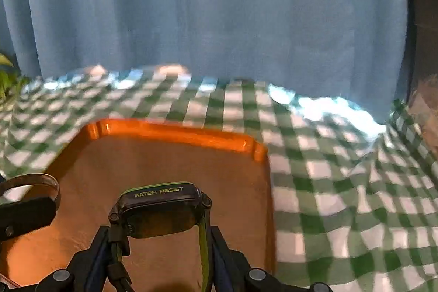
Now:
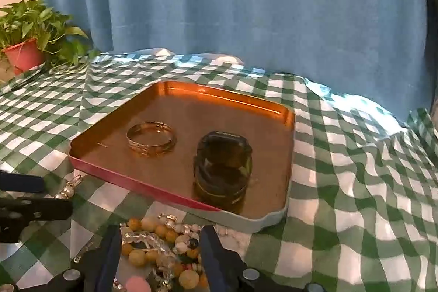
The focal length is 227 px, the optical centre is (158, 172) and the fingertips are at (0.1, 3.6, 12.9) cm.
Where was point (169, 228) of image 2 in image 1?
out of view
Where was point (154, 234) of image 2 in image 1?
out of view
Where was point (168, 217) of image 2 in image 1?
out of view
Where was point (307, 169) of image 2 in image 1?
[292, 233]
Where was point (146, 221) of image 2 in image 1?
out of view
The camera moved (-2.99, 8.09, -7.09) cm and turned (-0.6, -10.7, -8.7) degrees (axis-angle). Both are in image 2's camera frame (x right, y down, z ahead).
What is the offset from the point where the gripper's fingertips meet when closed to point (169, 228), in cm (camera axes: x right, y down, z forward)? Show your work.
Match in image 1: out of view, so can't triangulate
Depth ≈ 17.7 cm
Right of the camera = (x − centre x) × depth / focal length = (169 − 158) × 17.7 / 227 = 0.9 cm
Down from the camera = (y − centre y) × depth / focal length = (228 − 172) × 17.7 / 227 = 4.4 cm
Offset = (right, down, depth) − fingertips = (0.9, 4.4, 17.7) − (0.1, 3.6, 12.9) = (0.8, 0.8, 4.8) cm
Between the fingers? no
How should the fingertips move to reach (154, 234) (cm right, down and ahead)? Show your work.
Match in image 1: out of view, so can't triangulate
Depth ≈ 17.4 cm
Right of the camera = (x − centre x) × depth / focal length = (154 − 158) × 17.4 / 227 = -0.3 cm
Down from the camera = (y − centre y) × depth / focal length = (234 − 172) × 17.4 / 227 = 4.8 cm
Offset = (right, down, depth) − fingertips = (-0.3, 4.8, 17.4) − (0.1, 3.6, 12.9) = (-0.4, 1.2, 4.5) cm
Between the fingers? no
